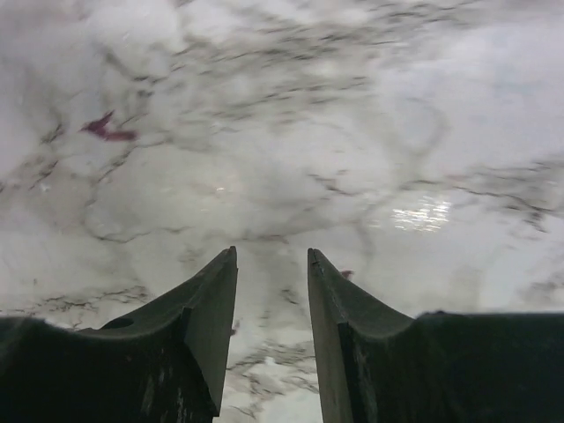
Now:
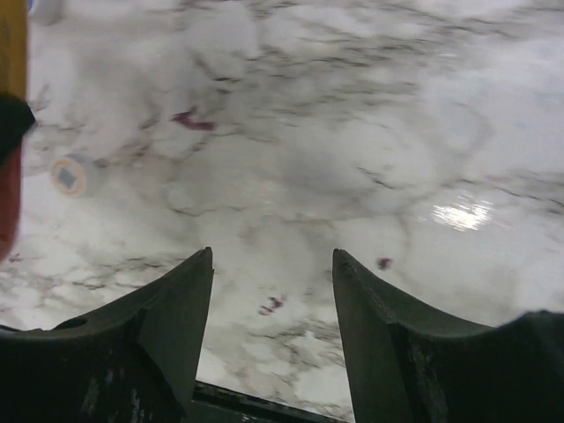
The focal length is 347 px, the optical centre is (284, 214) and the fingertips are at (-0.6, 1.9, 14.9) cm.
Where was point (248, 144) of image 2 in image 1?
[181, 154]
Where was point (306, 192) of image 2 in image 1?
[252, 206]
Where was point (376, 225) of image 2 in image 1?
[333, 236]
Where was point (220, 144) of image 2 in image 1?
[146, 157]
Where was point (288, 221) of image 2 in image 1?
[235, 240]
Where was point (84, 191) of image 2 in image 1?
out of view
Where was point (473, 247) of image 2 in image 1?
[435, 250]
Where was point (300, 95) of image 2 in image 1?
[237, 95]
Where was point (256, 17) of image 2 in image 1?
[177, 3]
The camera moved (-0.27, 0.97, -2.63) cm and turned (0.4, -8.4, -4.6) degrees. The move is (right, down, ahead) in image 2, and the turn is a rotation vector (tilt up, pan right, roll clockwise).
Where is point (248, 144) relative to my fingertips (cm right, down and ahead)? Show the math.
Same point in image 1: (181, 154)
Lens distortion: small
Corrected for the turn = (181, 154) rotated by (-0.4, 8.4, 4.6) degrees = (239, 152)
Disparity in x = 239 - 248 = -9 px, too small to triangulate
Depth ≈ 20.8 cm
Right of the camera = (x - centre x) * depth / focal length = (248 - 284) * 20.8 / 347 = -2.2 cm
Down from the camera = (y - centre y) * depth / focal length = (144 - 214) * 20.8 / 347 = -4.2 cm
Offset = (right, down, depth) - fingertips = (-2.2, -4.2, 20.8) - (-0.6, 1.9, 14.9) = (-1.6, -6.1, 5.9) cm
Would closing now pinch that exact spot? no
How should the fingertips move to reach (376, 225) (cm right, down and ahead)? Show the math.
Same point in image 1: (333, 236)
Lens distortion: small
Corrected for the turn = (333, 236) rotated by (-0.4, 8.4, 4.6) degrees = (384, 245)
Disparity in y = 245 - 225 = 20 px
Pixels from centre = 245 - 214 = 31 px
Depth = (focal length * move down - pixels from centre * move ahead) / disparity = (347 * 0.97 - 31 * (-2.63)) / 20 = (336.59 - (-81.53)) / 20 = 418.12 / 20 = 20.9 cm
Right of the camera = (x - centre x) * depth / focal length = (376 - 284) * 20.9 / 347 = 5.5 cm
Down from the camera = (y - centre y) * depth / focal length = (225 - 214) * 20.9 / 347 = 0.7 cm
Offset = (right, down, depth) - fingertips = (5.5, 0.7, 20.9) - (-0.6, 1.9, 14.9) = (6.1, -1.2, 6.0) cm
Would closing now pinch that exact spot? no
